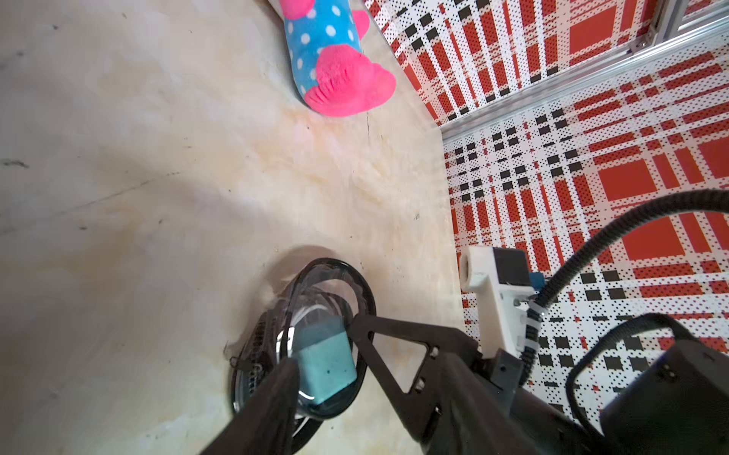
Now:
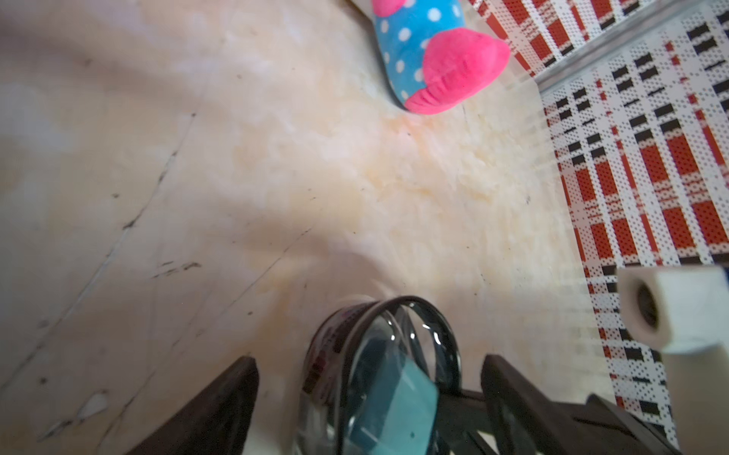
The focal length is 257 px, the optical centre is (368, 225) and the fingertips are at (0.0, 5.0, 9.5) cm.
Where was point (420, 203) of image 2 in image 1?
[308, 186]
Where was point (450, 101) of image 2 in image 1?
[338, 103]
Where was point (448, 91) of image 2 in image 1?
[335, 92]
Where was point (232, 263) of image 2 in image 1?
[73, 176]
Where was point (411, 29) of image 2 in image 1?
[310, 35]
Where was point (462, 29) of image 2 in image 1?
[348, 46]
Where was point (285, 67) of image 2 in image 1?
[182, 27]
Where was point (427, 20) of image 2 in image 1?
[325, 33]
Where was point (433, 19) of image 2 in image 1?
[329, 34]
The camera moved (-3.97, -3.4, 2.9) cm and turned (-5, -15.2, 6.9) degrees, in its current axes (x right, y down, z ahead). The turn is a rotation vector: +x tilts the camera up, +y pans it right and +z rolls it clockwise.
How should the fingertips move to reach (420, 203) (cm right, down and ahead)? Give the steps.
Same point in image 1: (308, 186)
Lens distortion: small
With the camera's turn undone = (308, 186) rotated by (5, 15.2, -6.9) degrees = (371, 167)
Parallax in x = 371 - 420 = -49 px
Pixels from centre = 371 - 368 = 3 px
Depth = (focal length × move right - pixels from centre × move ahead) / parallax = (257 × (-3.97) - 3 × 2.9) / (-49) = (-1020.29 - 8.7) / (-49) = -1028.99 / (-49) = 21.0 cm
Right of the camera = (x - centre x) × depth / focal length = (420 - 368) × 21.0 / 257 = 4.2 cm
Down from the camera = (y - centre y) × depth / focal length = (203 - 225) × 21.0 / 257 = -1.8 cm
From the fingertips = (right, down, depth) - fingertips = (4.2, -1.8, 21.0) - (0.0, 5.0, 9.5) = (4.2, -6.8, 11.5) cm
Between the fingers? no
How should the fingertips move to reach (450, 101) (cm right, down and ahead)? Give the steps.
Same point in image 1: (338, 103)
Lens distortion: small
With the camera's turn undone = (338, 103) rotated by (5, 15.2, -6.9) degrees = (390, 75)
Parallax in x = 390 - 450 = -60 px
Pixels from centre = 390 - 368 = 22 px
Depth = (focal length × move right - pixels from centre × move ahead) / parallax = (257 × (-3.97) - 22 × 2.9) / (-60) = (-1020.29 - 63.8) / (-60) = -1084.09 / (-60) = 18.1 cm
Right of the camera ≈ 5.8 cm
Down from the camera ≈ -8.1 cm
From the fingertips = (right, down, depth) - fingertips = (5.8, -8.1, 18.1) - (0.0, 5.0, 9.5) = (5.8, -13.1, 8.6) cm
Between the fingers? no
